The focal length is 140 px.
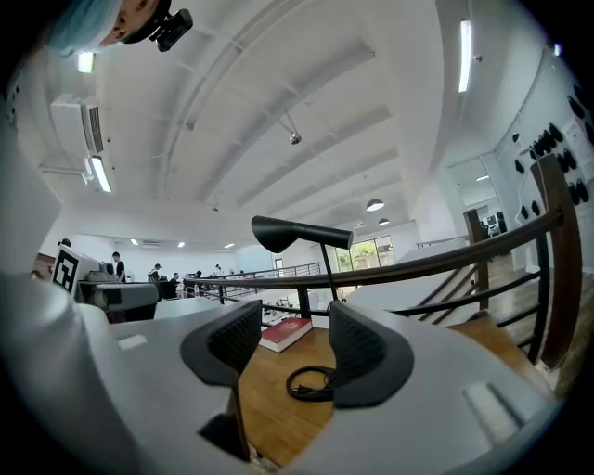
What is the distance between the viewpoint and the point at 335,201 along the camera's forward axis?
6021 mm

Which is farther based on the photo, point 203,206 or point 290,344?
point 203,206

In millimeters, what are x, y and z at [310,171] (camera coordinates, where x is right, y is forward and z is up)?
(500, 4157, 1979)

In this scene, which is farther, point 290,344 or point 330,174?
point 330,174

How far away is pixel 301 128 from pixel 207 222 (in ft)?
16.199

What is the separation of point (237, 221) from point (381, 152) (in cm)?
590.1

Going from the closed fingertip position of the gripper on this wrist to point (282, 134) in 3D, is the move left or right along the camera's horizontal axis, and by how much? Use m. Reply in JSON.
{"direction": "left", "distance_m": 0.260}

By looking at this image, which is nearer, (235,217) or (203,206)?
(203,206)

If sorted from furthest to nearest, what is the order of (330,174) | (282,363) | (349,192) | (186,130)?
(349,192), (330,174), (186,130), (282,363)

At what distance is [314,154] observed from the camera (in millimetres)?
3424

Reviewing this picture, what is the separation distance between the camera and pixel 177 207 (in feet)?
13.800

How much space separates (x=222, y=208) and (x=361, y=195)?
590.5cm

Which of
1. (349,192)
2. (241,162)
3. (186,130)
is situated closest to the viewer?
(186,130)

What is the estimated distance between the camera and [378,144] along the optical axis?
3164 millimetres

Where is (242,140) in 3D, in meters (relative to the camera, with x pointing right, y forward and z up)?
(-1.157, 2.695, 2.100)

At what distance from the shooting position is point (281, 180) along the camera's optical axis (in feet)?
14.262

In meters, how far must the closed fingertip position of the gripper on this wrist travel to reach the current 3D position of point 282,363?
0.584

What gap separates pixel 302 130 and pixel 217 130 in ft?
5.927

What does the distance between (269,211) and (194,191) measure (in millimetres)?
3196

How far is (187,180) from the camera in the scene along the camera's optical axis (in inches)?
133.97

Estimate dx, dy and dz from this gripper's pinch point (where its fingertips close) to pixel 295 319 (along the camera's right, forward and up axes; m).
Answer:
(0.014, 0.692, -0.482)

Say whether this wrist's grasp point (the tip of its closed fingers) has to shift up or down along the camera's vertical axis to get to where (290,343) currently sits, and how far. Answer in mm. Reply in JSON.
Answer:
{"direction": "down", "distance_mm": 489}

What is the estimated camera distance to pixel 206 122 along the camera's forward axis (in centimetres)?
199.1

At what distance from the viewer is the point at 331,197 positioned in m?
5.714

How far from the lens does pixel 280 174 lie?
13.680 feet

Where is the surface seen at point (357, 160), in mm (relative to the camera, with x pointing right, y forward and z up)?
(1947, 3809, 2287)

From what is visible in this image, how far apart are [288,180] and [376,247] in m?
4.957
